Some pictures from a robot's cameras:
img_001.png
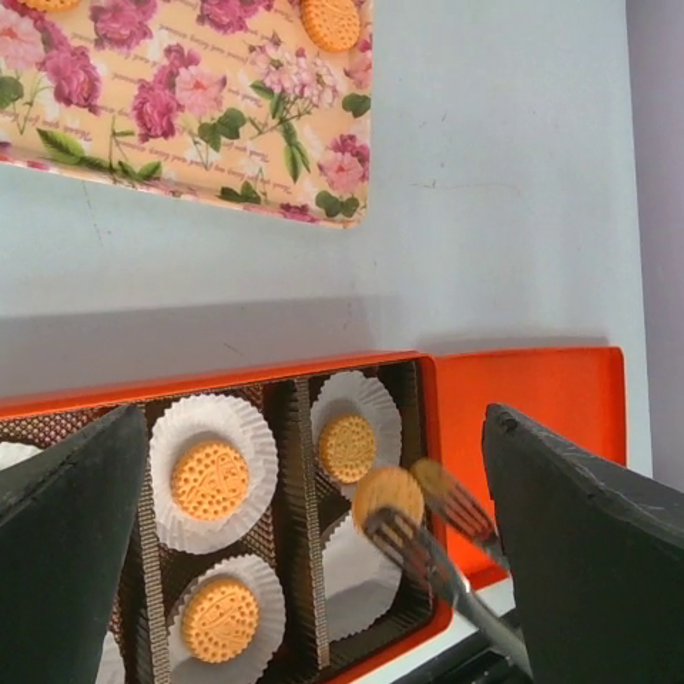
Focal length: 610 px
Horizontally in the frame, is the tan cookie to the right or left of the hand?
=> Left
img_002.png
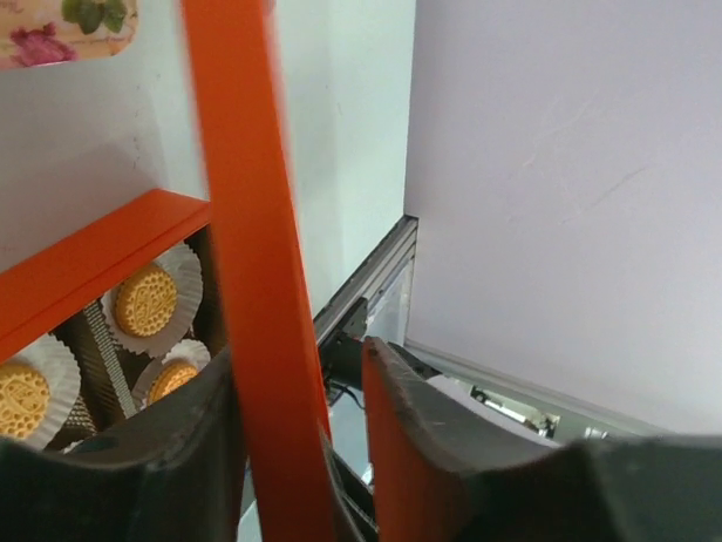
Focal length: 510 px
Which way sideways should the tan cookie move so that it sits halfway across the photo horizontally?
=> Right
